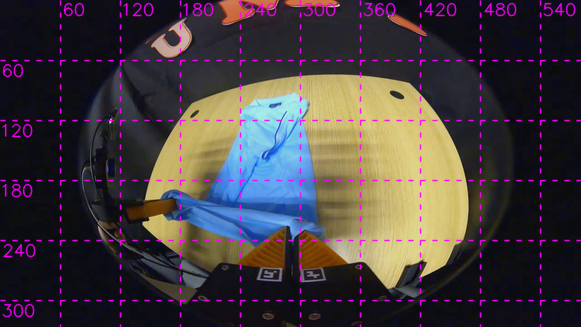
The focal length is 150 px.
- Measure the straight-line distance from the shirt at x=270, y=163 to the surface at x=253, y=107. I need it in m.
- 0.220 meters
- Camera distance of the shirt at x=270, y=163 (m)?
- 0.297 meters
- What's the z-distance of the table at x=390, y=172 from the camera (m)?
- 0.232 meters
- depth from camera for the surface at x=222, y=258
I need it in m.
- 0.213 meters
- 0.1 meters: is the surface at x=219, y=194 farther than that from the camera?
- yes
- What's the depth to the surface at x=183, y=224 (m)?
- 0.269 meters
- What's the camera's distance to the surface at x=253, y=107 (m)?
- 0.383 meters
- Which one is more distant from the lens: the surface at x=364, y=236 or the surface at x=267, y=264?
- the surface at x=364, y=236
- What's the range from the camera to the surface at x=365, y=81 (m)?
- 0.399 meters
